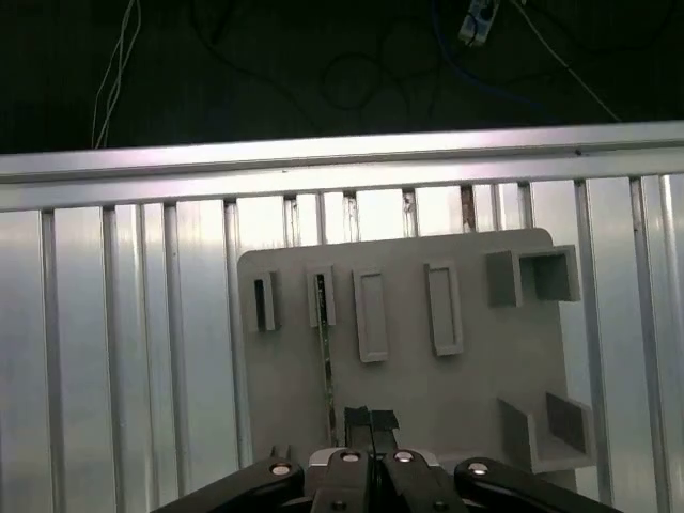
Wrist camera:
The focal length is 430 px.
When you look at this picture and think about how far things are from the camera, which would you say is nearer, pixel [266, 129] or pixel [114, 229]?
pixel [114, 229]
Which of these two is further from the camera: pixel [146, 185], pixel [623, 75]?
pixel [623, 75]
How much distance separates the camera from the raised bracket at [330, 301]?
~251 millimetres
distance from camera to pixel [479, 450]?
~272 millimetres
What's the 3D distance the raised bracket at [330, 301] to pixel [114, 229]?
~155 millimetres
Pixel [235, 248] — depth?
~282 millimetres
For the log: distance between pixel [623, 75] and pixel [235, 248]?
~1334 millimetres
